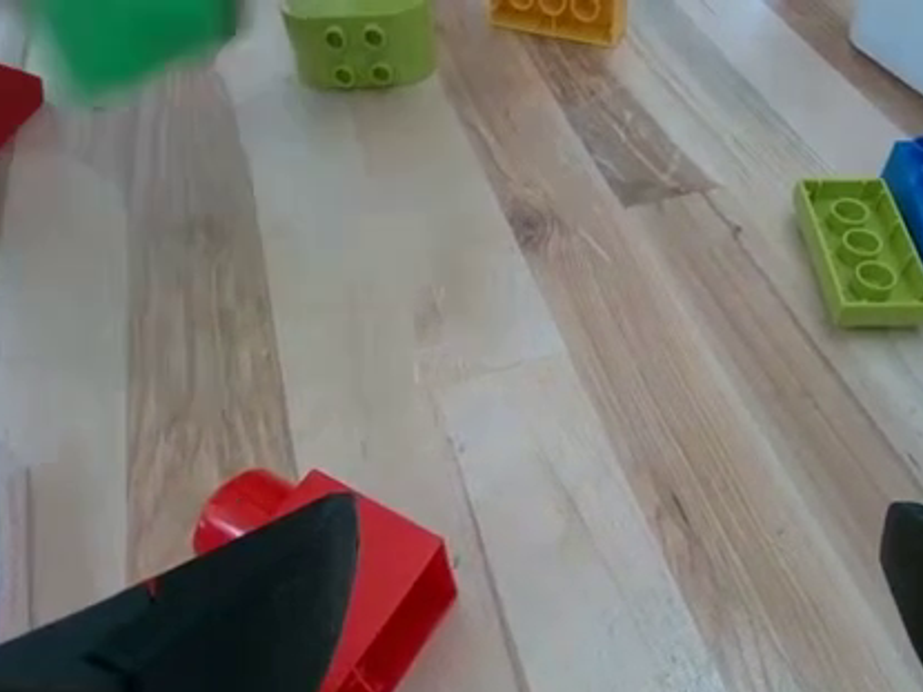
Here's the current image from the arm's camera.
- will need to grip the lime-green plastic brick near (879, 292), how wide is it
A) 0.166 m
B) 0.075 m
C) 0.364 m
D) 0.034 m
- D
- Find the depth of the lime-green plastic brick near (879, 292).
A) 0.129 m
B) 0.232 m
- B
